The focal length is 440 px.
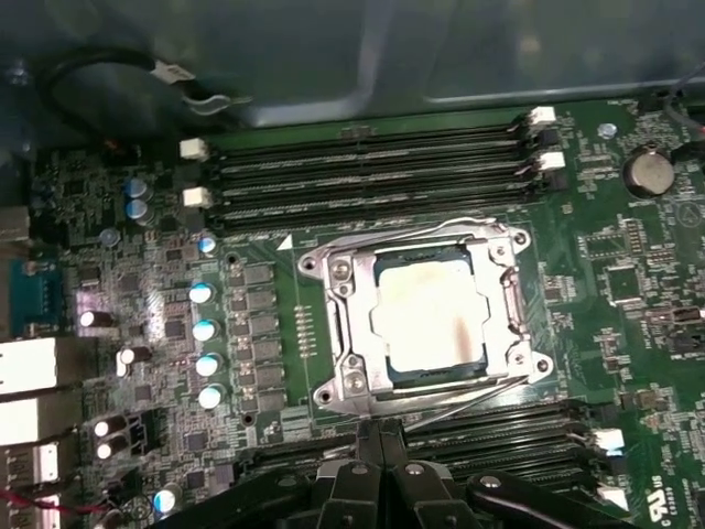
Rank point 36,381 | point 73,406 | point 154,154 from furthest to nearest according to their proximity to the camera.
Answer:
point 154,154 → point 73,406 → point 36,381

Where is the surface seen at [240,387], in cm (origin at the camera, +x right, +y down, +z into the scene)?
(-4.6, 4.8, 18.0)

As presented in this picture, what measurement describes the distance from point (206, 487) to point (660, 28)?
24.9 centimetres

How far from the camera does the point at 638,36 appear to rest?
0.165 metres

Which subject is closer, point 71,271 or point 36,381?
point 36,381

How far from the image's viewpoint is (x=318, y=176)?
191 mm

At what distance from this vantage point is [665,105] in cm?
19.6

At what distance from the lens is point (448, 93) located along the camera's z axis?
0.190 metres

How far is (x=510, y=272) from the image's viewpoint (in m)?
0.189

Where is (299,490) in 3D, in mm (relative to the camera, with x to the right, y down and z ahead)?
(-12, 53, 104)

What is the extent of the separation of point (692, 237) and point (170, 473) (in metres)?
0.255

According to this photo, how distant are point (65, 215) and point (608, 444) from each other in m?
0.242

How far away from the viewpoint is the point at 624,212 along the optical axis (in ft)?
0.665

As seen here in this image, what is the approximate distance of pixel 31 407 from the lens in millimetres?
148

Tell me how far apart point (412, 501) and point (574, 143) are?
0.181 meters

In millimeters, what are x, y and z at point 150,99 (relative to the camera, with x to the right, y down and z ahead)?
(-76, -65, 165)

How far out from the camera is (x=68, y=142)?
18.3 centimetres

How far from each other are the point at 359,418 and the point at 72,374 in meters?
0.111

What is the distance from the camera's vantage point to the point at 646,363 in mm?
194

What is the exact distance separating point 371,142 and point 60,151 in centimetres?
13.6

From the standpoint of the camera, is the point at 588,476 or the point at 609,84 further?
the point at 609,84

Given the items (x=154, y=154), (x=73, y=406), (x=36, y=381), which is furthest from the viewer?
(x=154, y=154)

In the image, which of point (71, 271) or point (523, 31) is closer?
point (523, 31)
